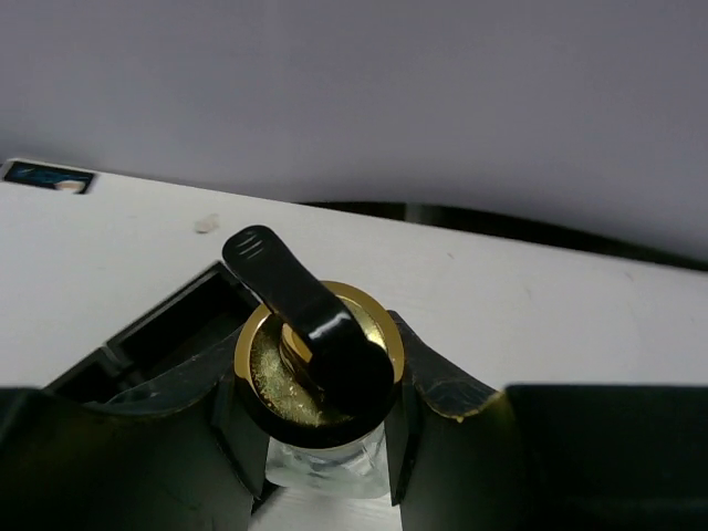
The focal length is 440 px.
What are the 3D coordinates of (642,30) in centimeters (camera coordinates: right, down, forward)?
(23.1, -18.6, 33.5)

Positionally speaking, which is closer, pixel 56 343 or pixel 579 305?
pixel 56 343

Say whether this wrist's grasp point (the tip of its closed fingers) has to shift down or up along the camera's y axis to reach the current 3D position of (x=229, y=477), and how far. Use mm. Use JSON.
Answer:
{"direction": "down", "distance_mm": 25}

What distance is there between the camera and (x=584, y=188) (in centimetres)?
49.0

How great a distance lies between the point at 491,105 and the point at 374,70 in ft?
0.388

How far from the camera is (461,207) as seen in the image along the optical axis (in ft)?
1.835

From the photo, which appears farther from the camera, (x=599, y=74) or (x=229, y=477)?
(x=599, y=74)

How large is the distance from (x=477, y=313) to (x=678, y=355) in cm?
22.4

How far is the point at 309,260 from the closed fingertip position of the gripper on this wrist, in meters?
0.350

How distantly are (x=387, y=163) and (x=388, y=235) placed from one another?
0.084 meters

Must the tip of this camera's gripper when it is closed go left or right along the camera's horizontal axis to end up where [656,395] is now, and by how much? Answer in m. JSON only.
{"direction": "right", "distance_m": 0.030}

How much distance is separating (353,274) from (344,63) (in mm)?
217

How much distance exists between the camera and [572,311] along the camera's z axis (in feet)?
1.598

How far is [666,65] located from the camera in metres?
0.356

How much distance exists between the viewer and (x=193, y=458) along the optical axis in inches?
2.63

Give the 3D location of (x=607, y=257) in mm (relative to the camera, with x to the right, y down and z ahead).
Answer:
(322, -15, 528)

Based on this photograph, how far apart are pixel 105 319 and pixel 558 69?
0.493 metres

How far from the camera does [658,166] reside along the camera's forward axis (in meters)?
0.444

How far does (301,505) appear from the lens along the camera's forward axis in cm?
37.8

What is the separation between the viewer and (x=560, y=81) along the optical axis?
383 millimetres

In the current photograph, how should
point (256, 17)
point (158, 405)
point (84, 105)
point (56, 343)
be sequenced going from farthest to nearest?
point (84, 105), point (56, 343), point (256, 17), point (158, 405)

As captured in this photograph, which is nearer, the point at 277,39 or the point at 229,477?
the point at 229,477

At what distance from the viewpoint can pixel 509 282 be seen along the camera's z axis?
500 millimetres

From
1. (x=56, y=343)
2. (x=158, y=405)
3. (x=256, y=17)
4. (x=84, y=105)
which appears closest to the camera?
(x=158, y=405)

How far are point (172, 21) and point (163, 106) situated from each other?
0.098 metres

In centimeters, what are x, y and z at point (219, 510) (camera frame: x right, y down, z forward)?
(-2.4, 4.6, 8.1)

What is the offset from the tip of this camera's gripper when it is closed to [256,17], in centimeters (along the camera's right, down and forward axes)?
(-7.1, -23.3, 21.9)
